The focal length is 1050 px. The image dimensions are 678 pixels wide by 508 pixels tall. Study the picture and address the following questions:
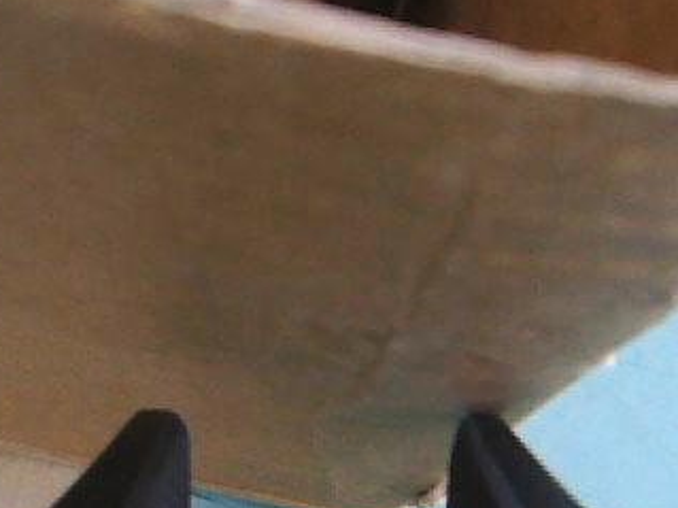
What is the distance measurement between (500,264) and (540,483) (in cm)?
3.1

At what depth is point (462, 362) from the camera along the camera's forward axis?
10.4 centimetres

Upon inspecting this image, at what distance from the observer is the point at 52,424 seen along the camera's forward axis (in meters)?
0.178

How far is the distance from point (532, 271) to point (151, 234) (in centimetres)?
3.1

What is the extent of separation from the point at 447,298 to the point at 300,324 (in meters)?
0.018

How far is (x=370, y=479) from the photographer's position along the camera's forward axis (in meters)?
0.169

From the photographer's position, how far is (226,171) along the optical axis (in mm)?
73

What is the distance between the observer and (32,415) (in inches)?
6.89

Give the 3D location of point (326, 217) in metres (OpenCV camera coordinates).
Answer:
(-0.001, -0.003, 0.078)

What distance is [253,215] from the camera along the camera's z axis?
0.260 ft

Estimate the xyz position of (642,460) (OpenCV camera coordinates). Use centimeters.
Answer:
(6.5, 4.4, 22.9)

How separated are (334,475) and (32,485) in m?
0.079

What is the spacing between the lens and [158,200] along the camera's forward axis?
0.080m

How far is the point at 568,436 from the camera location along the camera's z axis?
229mm

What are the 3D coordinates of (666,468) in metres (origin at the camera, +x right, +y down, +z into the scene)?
(0.070, 0.046, 0.230)

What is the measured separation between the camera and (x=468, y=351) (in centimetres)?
10.0
